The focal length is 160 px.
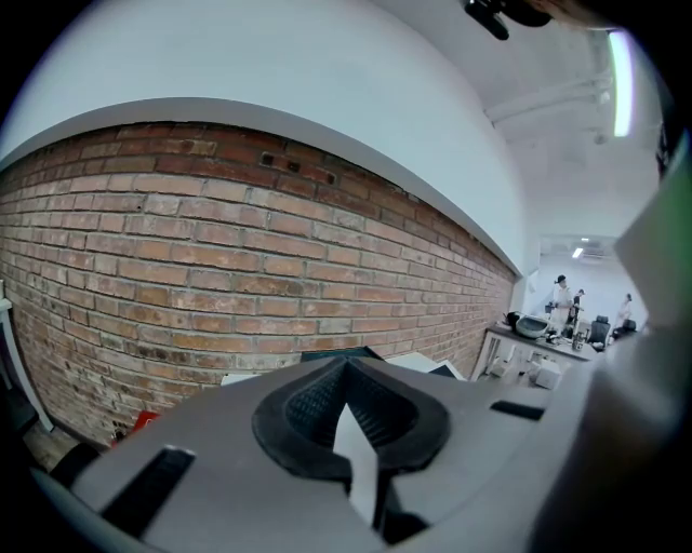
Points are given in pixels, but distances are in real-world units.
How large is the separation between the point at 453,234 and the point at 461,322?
0.600 m

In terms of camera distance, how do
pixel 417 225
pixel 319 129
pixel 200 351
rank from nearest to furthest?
pixel 319 129 → pixel 200 351 → pixel 417 225

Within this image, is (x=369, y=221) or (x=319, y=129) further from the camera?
(x=369, y=221)

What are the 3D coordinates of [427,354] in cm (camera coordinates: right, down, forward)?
(45.4, 43.8, 80.5)

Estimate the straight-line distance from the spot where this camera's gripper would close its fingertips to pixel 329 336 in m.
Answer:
0.439

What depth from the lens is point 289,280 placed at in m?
0.446

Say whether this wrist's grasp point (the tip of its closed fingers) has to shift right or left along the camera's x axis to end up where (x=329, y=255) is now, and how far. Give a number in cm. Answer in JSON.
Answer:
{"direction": "left", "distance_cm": 6.0}

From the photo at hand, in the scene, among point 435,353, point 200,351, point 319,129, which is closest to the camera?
point 319,129

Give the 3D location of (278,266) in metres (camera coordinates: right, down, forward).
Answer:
(-0.186, -0.028, 0.428)

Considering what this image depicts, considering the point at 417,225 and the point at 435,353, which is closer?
the point at 417,225

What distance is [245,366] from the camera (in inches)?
15.97

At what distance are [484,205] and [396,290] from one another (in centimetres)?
74.6

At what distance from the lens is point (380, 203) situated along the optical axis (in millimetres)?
556

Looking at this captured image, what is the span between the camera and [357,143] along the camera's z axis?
0.350m

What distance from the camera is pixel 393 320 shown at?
0.645m

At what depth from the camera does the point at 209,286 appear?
1.149 feet

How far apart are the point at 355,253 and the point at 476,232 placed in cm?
75.9

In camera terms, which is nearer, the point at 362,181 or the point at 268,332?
the point at 268,332

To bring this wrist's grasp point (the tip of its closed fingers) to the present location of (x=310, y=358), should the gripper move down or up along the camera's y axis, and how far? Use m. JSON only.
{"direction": "down", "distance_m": 0.202}

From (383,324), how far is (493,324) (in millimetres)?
1691

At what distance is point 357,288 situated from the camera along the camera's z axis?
550mm

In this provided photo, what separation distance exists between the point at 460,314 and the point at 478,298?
325 mm

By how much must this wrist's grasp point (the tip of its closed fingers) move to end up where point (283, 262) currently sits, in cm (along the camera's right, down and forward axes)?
(-18.0, -9.1, 32.4)

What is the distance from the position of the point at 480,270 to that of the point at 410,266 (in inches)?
32.97

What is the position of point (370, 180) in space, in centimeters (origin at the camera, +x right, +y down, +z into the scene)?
(8.6, -34.2, 52.9)

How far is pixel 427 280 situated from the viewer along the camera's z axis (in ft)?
2.366

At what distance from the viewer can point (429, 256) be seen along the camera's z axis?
2.341 feet
